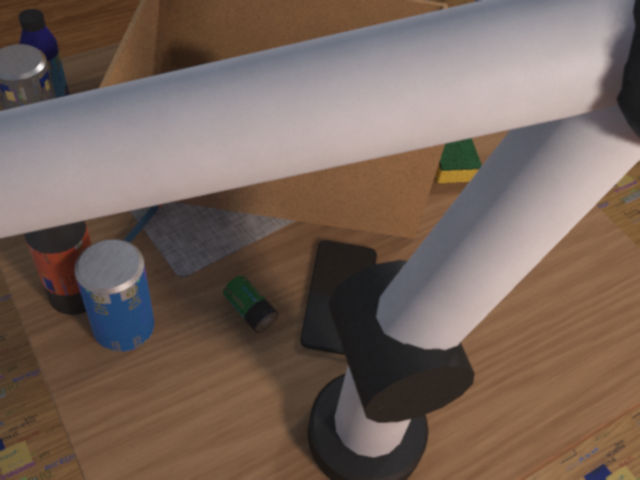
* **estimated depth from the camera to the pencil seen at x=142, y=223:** 34.6 inches.
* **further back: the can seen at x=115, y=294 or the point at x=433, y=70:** The can seen at x=115, y=294.
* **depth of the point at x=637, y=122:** 14.2 inches.
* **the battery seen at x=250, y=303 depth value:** 31.4 inches.
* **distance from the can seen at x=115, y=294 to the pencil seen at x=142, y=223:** 7.9 inches.
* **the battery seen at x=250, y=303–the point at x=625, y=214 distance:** 60.5 inches.
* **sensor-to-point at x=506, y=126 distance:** 15.1 inches.
